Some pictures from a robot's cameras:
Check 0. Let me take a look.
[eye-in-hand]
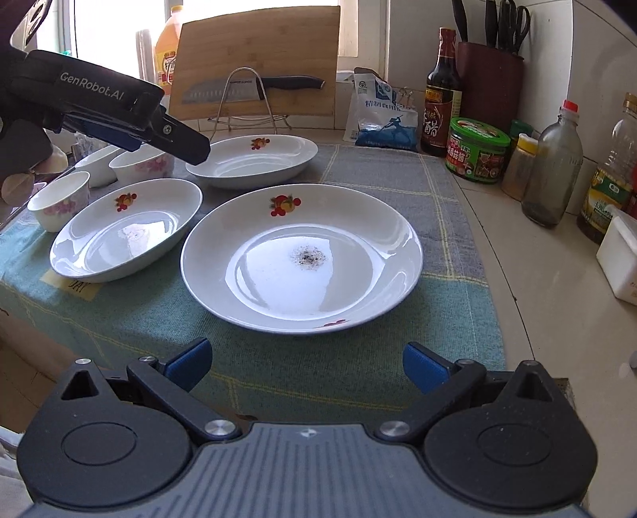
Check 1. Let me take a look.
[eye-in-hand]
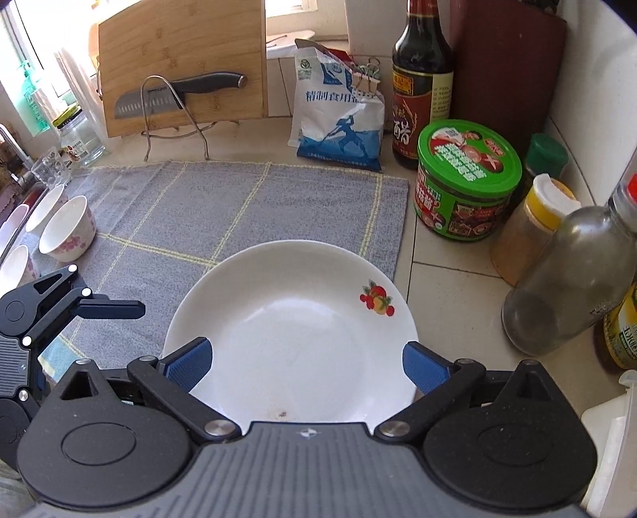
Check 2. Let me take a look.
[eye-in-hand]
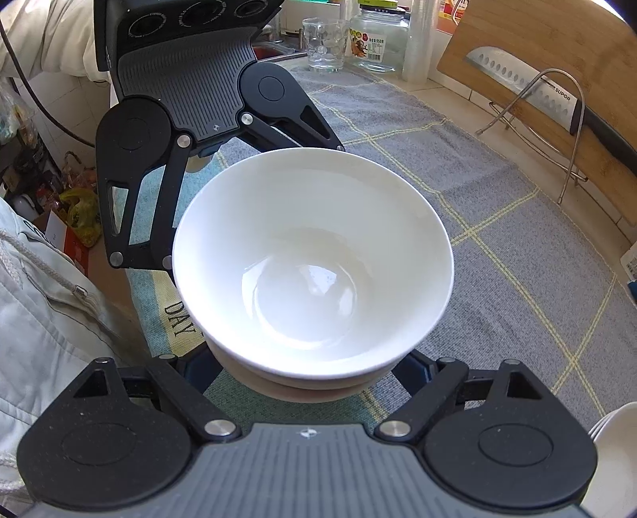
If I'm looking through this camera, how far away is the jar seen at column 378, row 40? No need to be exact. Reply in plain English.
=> The distance between the lens and the jar seen at column 378, row 40 is 39 centimeters.
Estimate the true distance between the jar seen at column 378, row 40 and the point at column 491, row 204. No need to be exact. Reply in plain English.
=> The direct distance between the jar seen at column 378, row 40 and the point at column 491, row 204 works out to 37 centimeters.
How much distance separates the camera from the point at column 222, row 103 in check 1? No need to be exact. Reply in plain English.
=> The camera sees the point at column 222, row 103 in check 1 at a depth of 36 centimeters.
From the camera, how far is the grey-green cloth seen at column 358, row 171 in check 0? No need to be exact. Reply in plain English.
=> The camera is separated from the grey-green cloth seen at column 358, row 171 in check 0 by 40 centimeters.
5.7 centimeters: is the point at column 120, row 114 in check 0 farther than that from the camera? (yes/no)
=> yes
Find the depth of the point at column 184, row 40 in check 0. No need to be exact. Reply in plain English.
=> In camera coordinates, the point at column 184, row 40 in check 0 has a depth of 47 centimeters.
